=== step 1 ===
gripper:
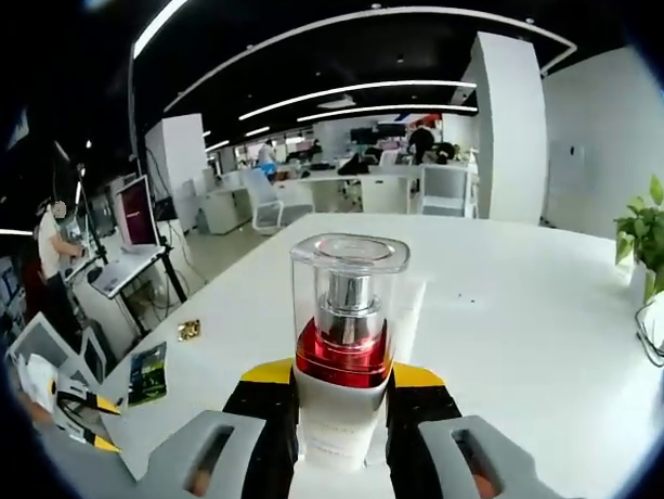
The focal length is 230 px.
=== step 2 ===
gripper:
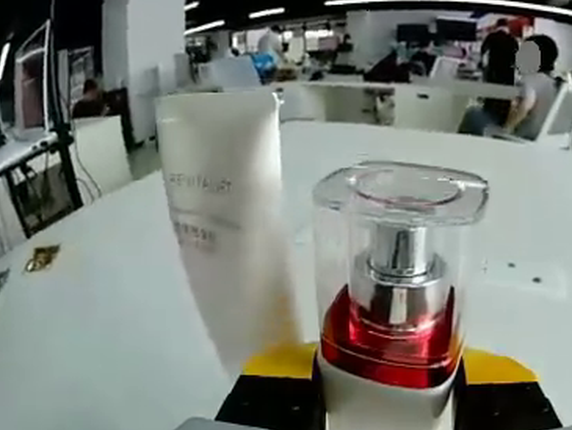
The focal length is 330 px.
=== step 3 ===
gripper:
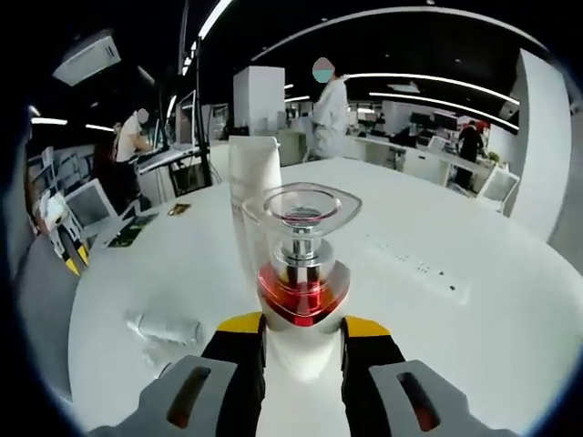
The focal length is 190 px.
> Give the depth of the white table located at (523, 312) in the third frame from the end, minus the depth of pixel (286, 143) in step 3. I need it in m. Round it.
-3.1 m
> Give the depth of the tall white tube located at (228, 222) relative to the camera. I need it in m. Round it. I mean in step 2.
0.1 m
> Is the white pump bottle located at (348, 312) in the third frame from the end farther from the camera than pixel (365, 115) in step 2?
nope
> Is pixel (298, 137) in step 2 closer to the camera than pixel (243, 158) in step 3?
nope
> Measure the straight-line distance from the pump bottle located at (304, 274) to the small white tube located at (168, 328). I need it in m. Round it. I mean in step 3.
0.2 m
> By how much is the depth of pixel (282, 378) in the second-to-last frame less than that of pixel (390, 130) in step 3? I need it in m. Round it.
4.2 m
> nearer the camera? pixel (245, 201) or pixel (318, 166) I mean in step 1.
pixel (318, 166)
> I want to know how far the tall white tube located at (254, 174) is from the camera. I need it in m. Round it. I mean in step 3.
0.1 m
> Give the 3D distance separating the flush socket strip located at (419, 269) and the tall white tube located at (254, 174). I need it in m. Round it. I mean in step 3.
0.3 m
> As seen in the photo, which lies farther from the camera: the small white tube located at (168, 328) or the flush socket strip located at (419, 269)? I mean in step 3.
the flush socket strip
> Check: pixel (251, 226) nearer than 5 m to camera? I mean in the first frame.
yep
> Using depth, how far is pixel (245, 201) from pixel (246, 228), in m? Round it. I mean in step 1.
0.5 m
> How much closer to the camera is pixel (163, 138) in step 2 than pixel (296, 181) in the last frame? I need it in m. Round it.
0.5 m
